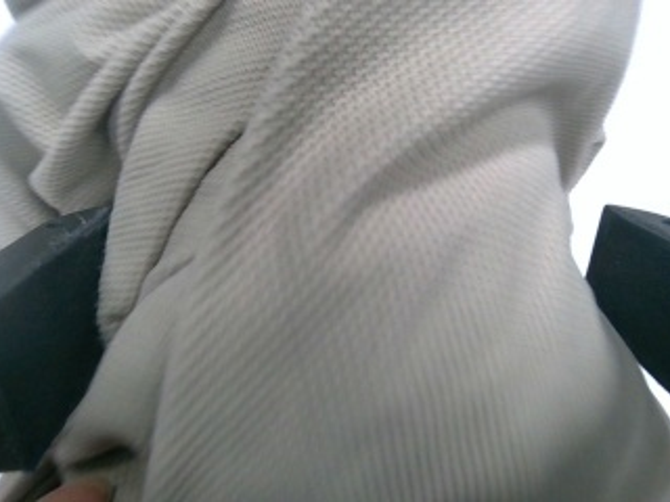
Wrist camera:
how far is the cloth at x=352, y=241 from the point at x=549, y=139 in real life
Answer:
I get 40 mm.
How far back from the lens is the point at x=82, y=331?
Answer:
It's 71 mm away.
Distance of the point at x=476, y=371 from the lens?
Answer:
I'd say 63 mm.
